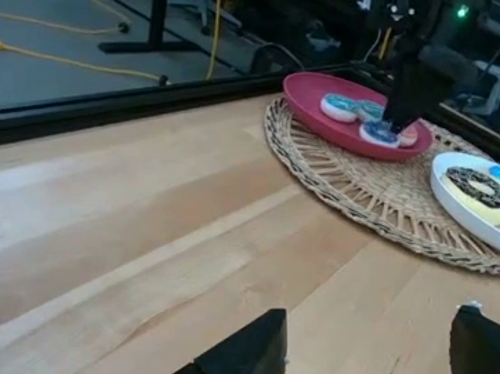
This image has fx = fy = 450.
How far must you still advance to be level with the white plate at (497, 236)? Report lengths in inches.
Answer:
about 12.6 inches
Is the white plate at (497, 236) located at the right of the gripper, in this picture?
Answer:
yes
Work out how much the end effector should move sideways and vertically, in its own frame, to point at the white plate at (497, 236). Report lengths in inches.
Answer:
6.5 inches to the right and 3.1 inches down
